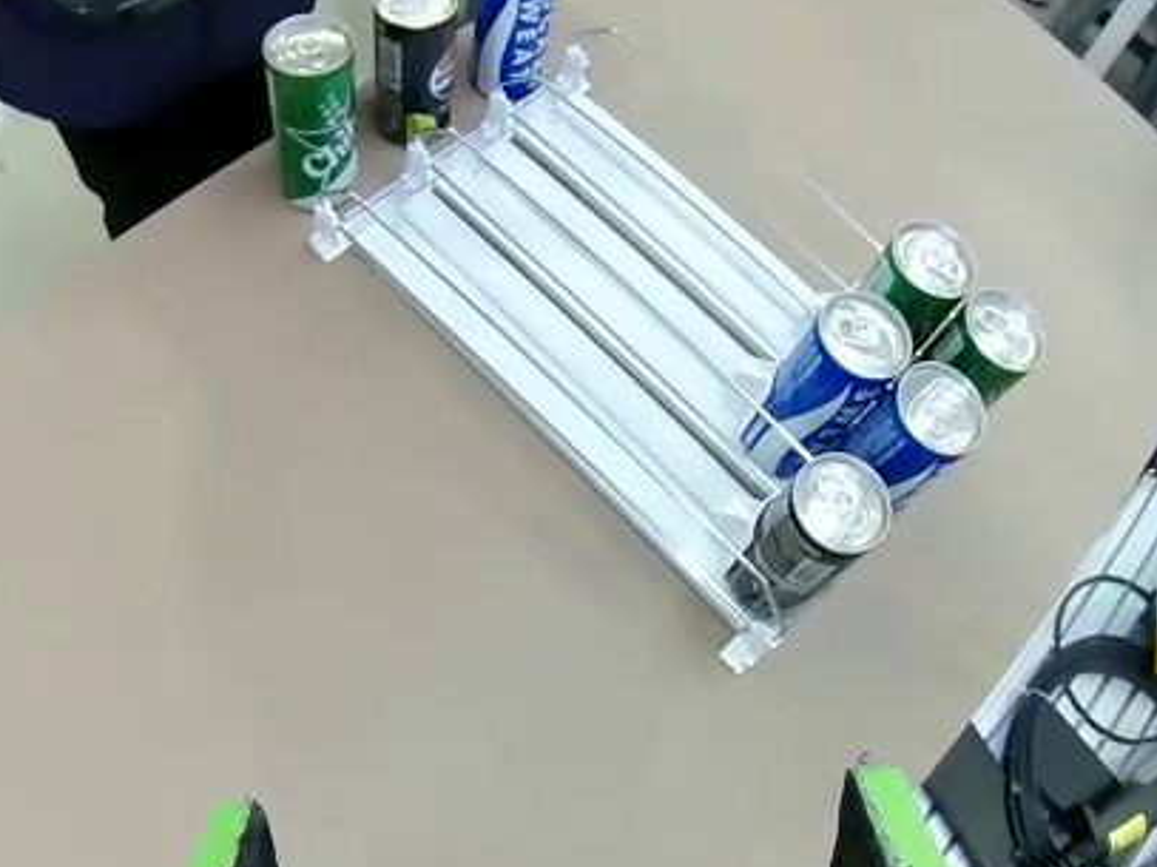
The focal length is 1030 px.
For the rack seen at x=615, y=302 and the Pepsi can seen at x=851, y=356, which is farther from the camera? the rack
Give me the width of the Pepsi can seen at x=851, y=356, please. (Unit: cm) 5.2 cm
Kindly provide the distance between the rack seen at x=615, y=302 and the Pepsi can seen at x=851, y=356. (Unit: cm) 19.4 cm
